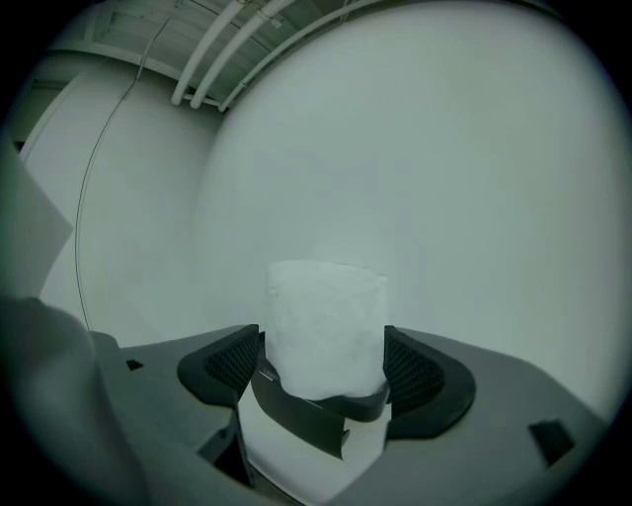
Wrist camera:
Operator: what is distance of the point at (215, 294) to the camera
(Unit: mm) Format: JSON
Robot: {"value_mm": 435}
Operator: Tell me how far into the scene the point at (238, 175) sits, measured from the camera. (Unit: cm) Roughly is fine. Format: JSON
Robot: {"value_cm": 42}
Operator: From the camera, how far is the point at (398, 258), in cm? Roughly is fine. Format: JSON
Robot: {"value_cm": 15}
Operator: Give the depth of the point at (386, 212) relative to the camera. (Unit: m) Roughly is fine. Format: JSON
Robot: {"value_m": 0.16}
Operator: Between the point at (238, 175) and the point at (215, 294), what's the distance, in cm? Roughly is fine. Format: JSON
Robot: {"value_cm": 40}
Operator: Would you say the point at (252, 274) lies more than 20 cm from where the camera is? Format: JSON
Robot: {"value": true}
